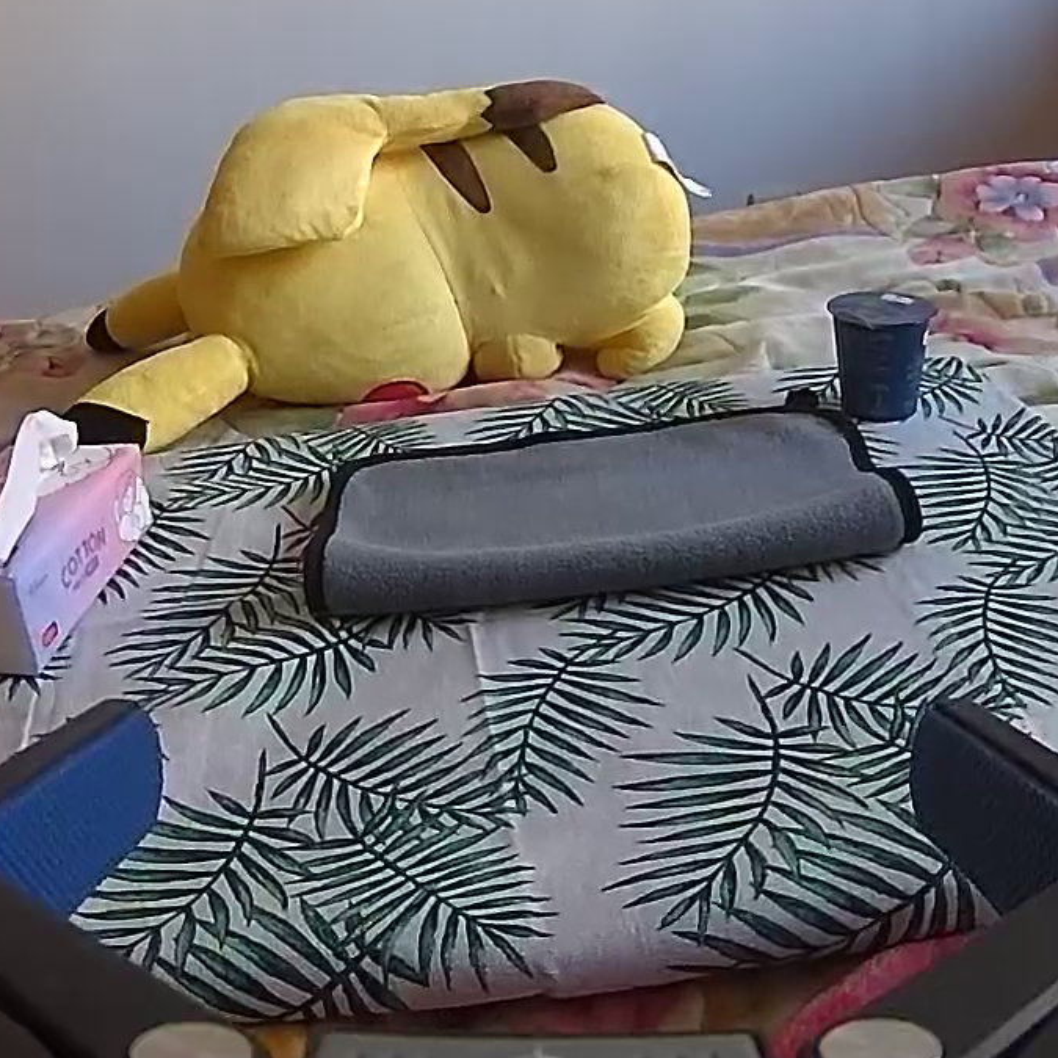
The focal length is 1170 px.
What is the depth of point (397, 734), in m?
0.448
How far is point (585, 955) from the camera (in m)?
0.329
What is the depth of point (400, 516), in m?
0.603
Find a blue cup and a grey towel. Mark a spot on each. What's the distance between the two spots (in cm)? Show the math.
Blue cup: at (876, 326), depth: about 66.8 cm
Grey towel: at (771, 489), depth: about 59.3 cm
Difference in the image plane: about 12.2 cm
Depth difference = 66.8 - 59.3 = 7.5 cm
Total distance = sqrt(difference in the image plane^2 + depth difference^2) = sqrt(12.2^2 + 7.5^2) = 14.3 cm
